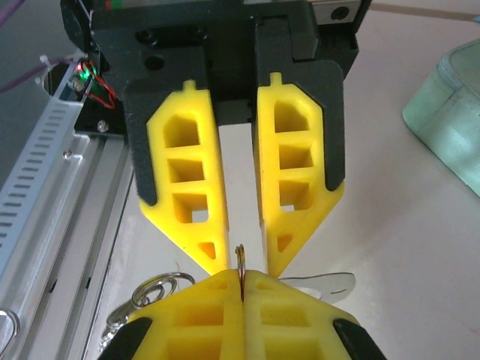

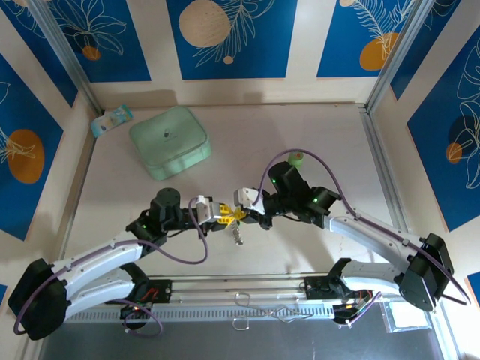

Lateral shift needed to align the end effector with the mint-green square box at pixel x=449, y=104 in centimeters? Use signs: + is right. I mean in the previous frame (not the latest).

24.1

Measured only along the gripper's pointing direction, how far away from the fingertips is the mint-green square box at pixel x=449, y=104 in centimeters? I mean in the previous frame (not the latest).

27.6

